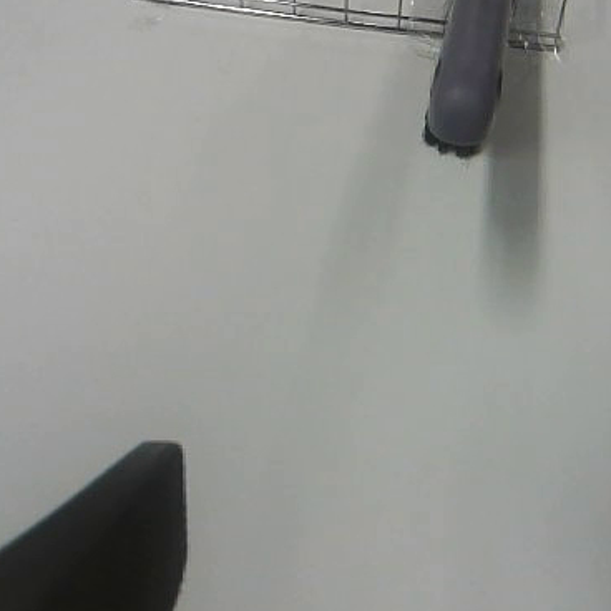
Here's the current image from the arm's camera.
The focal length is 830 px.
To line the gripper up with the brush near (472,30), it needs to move 1.4 inches to the right.
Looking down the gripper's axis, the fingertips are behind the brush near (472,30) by 10.8 inches.
